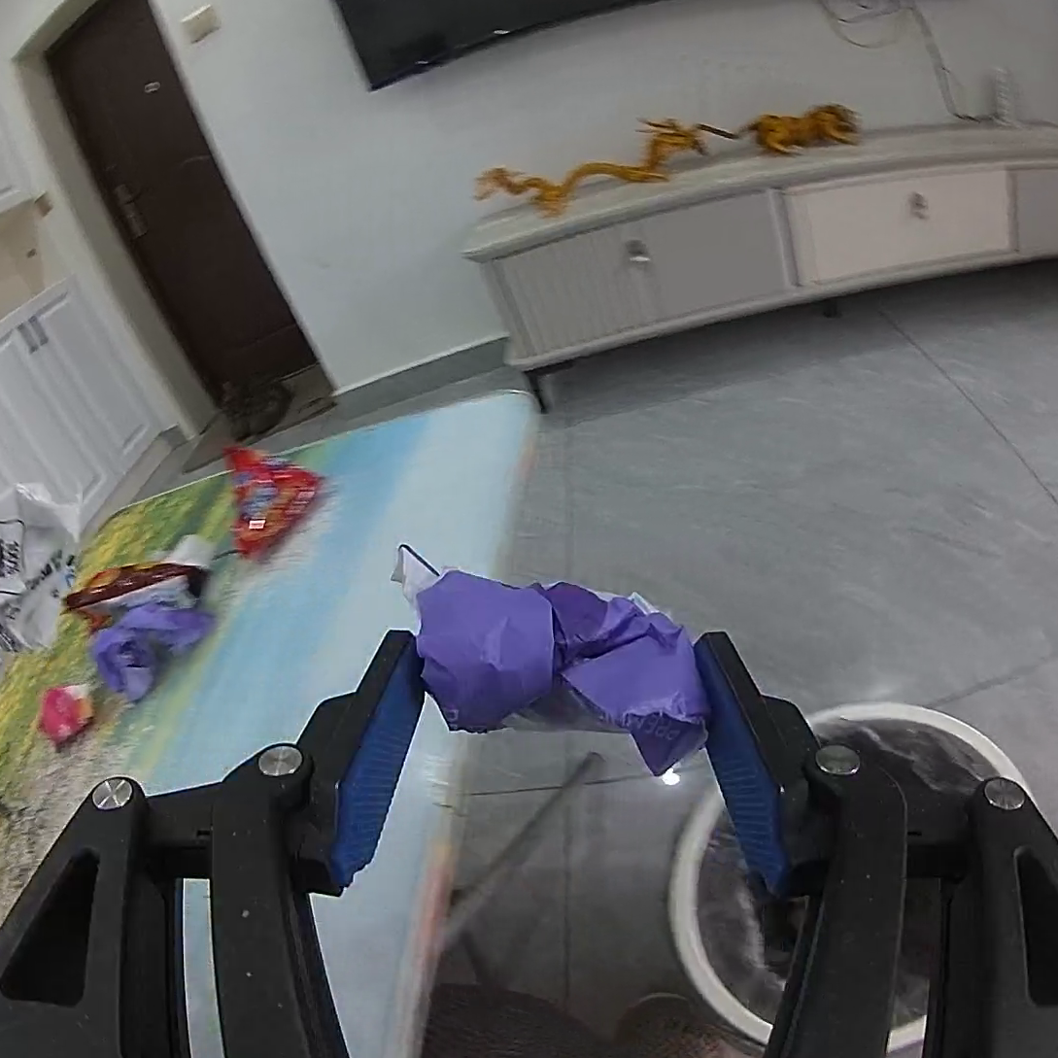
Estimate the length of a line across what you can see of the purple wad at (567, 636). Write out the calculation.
Actual size ≈ 2.8 cm
Opposite edges: (548, 722), (579, 587)
Apparent size = √((579 - 548)² + (722 - 587)²) = 139 px
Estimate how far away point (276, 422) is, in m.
1.933
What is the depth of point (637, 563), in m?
0.912
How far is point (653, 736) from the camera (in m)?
0.101
